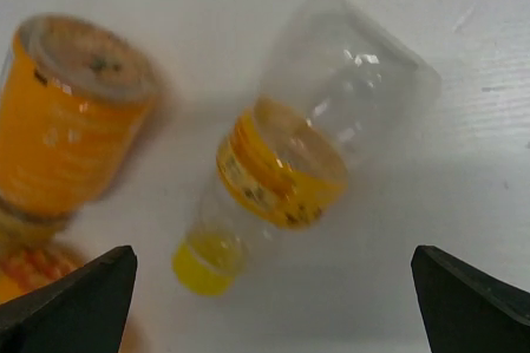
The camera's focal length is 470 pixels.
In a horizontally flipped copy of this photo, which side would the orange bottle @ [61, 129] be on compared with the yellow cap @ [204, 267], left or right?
Right.
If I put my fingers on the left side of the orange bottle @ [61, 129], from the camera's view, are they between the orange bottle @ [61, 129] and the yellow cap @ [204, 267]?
No.
